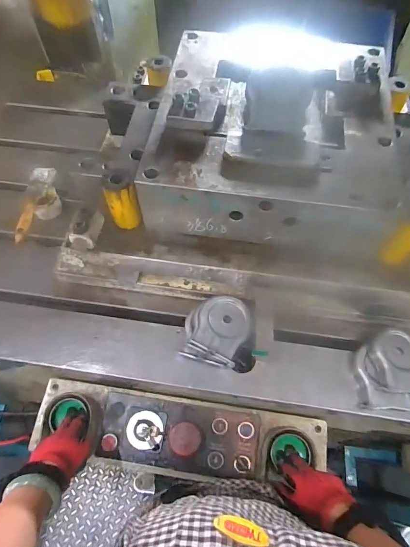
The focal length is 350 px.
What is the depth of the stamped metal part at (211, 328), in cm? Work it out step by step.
Edge pixels: (222, 295), (222, 368)
Real span ≈ 13.7 cm
Span in pixels = 368 - 295 = 73 px
Depth = focal length × real span / span in pixels = 350 × 13.7 / 73 = 65.7 cm
